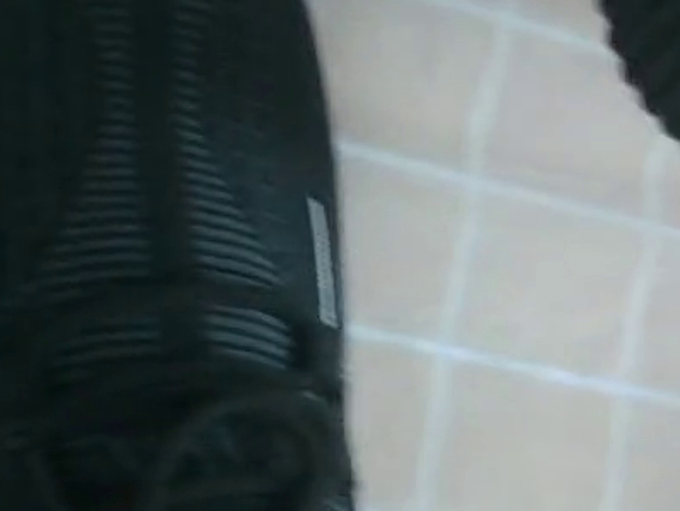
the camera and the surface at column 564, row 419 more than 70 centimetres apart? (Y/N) N
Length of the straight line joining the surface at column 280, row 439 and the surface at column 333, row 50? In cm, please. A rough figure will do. 13 centimetres
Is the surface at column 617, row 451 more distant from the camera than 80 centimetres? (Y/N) N
